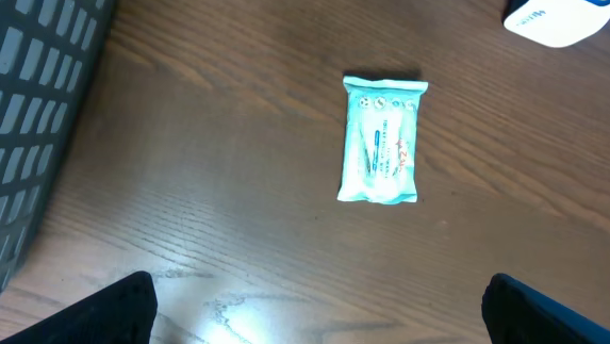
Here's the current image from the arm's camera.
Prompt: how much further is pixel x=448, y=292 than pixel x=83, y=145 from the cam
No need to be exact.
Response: about 7 cm

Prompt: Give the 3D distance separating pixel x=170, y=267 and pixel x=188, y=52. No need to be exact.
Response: about 22 cm

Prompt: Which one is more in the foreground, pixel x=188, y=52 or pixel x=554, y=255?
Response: pixel x=188, y=52

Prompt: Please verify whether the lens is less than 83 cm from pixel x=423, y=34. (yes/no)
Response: yes

